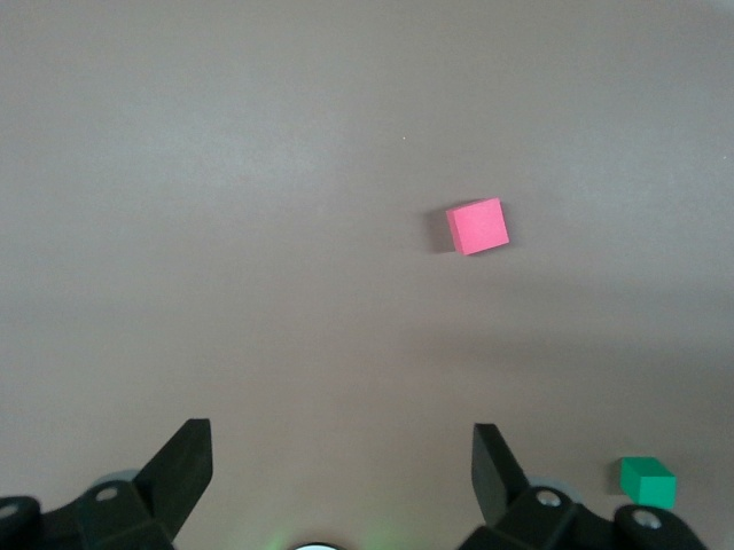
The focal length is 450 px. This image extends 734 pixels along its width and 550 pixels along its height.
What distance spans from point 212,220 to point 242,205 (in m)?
0.048

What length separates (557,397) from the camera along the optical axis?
0.657 meters

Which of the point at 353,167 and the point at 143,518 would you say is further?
the point at 353,167

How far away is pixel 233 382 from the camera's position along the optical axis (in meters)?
0.666

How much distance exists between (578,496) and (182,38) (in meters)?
0.879

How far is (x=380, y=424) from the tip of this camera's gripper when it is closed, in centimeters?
53.0

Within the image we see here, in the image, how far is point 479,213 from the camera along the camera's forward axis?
560 millimetres

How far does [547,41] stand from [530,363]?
1.452ft

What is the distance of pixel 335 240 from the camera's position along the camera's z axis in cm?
62.9

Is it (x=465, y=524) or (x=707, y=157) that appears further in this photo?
(x=465, y=524)

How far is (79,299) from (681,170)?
0.876 meters

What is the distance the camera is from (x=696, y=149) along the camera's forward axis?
1.958ft

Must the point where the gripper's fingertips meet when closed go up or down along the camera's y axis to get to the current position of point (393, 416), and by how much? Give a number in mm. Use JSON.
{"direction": "down", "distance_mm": 143}

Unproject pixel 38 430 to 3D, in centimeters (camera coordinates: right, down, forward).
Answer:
(-51.8, 23.5, 68.7)

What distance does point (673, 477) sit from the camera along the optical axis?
619mm

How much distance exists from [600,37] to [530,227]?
0.856 ft

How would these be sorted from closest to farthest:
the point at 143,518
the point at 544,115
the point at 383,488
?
1. the point at 143,518
2. the point at 544,115
3. the point at 383,488

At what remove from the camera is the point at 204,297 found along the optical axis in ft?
2.125

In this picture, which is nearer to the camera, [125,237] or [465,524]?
[125,237]

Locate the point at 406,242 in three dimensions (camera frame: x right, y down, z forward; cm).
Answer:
(5.1, -5.3, 62.7)

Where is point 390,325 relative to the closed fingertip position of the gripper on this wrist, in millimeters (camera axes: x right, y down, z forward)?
(39, 5, 482)

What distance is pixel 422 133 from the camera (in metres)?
0.603

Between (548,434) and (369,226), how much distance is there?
16.23 inches

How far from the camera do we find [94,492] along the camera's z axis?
0.341 feet

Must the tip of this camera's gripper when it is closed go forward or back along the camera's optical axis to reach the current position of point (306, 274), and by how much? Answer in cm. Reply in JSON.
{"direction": "forward", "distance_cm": 47.4}

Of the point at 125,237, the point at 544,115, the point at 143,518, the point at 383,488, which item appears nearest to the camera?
the point at 143,518

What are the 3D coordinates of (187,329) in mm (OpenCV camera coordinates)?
(-271, 73, 656)
